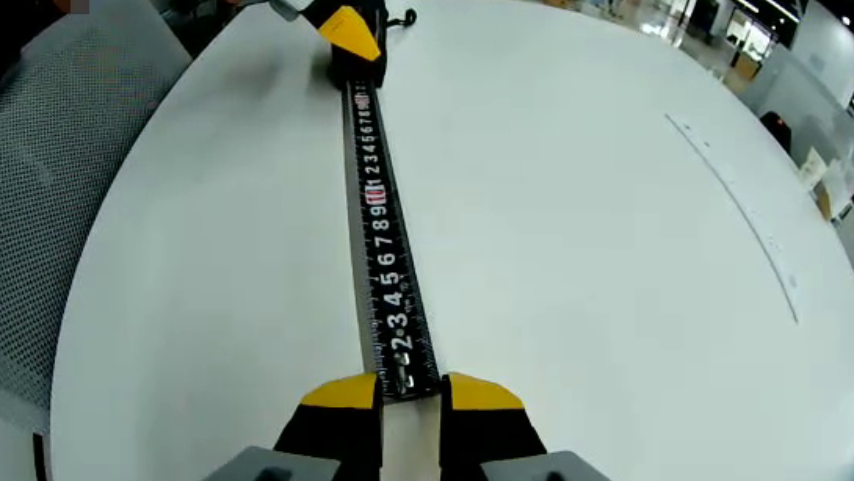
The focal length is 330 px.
Input: Is the tape measure more than 10 mm wide, edge to edge? Write 1 for yes and 0 for no.
Output: 1
Input: Report the depth value at the tape measure. Answer in millimeters. Just the number.
Output: 131
